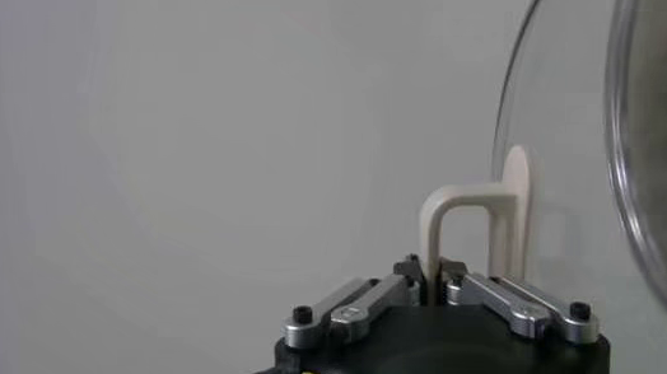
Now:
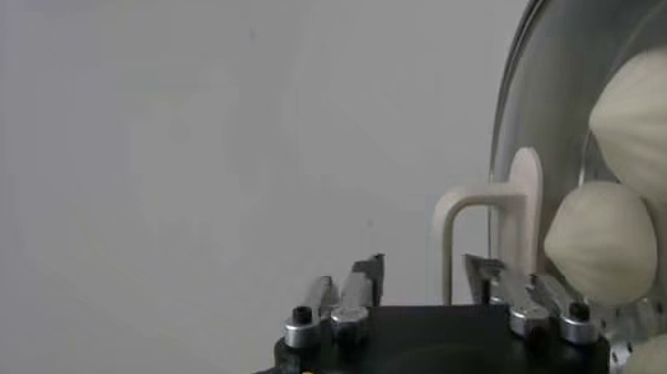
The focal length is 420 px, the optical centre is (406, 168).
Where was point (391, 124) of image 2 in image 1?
[488, 23]
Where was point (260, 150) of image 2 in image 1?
[362, 51]
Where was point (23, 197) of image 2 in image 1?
[155, 98]
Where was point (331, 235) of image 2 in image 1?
[427, 134]
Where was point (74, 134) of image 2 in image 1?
[198, 39]
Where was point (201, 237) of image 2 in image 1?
[306, 135]
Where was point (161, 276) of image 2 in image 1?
[269, 172]
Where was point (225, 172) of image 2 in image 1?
[330, 73]
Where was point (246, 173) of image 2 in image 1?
[348, 74]
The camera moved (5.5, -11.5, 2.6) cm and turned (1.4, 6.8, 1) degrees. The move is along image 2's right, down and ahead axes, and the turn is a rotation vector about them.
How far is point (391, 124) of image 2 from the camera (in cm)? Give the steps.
Same point in image 1: (488, 23)
Lens distortion: small
Without the rotation = (488, 23) rotated by (-1.4, -6.8, -1) degrees = (434, 36)
Parallax in y = 36 - 124 = -88 px
Pixels from centre = 36 - 168 = -132 px
Depth = (focal length * move down - pixels from centre * move ahead) / parallax = (420 * (-11.5) - (-132) * 2.6) / (-88) = (-4830 - (-343.2)) / (-88) = -4486.8 / (-88) = 51.0 cm
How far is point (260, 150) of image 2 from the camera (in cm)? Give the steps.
Same point in image 1: (362, 51)
Lens distortion: small
Without the rotation = (362, 51) rotated by (-1.4, -6.8, -1) degrees = (309, 61)
Parallax in y = 61 - 150 = -89 px
Pixels from centre = 61 - 168 = -107 px
Depth = (focal length * move down - pixels from centre * move ahead) / parallax = (420 * (-11.5) - (-107) * 2.6) / (-89) = (-4830 - (-278.2)) / (-89) = -4551.8 / (-89) = 51.1 cm
